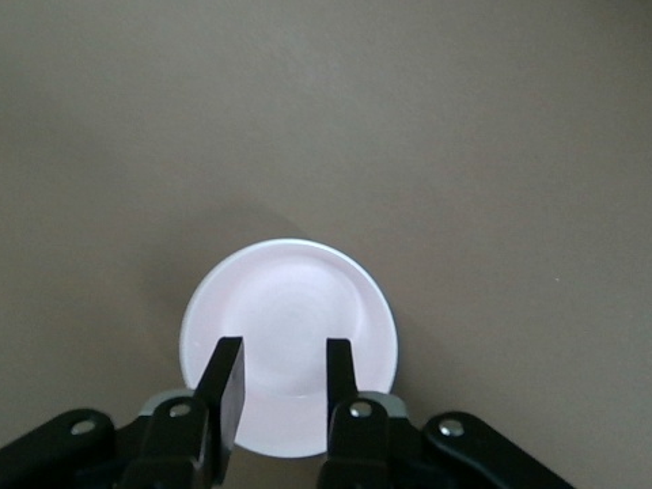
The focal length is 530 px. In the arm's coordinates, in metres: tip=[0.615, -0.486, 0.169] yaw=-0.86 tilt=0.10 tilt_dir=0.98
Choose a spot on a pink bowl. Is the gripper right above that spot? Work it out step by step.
Pink bowl: pixel (285, 292)
Where the gripper would land: (308, 270)
Error right in the picture ~ -0.014 m
Error up in the picture ~ -0.015 m
Picture right, in the arm's axes = (cos(yaw), sin(yaw)) = (cos(-0.86), sin(-0.86)) = (0.652, -0.758)
Picture up, in the arm's axes = (-sin(yaw), cos(yaw)) = (0.758, 0.652)
Move = error right * picture right + error up * picture up = -0.014 * (0.652, -0.758) + (-0.015) * (0.758, 0.652) = (-0.020, 0.001) m
Target = tip + move = (0.615, -0.486) + (-0.020, 0.001) = (0.595, -0.485) m
Length of the move = sqrt((-0.020)**2 + 0.001**2) = 0.02002 m
Lined up (within 0.02 m)? 0.02002 >= 0.02, so no
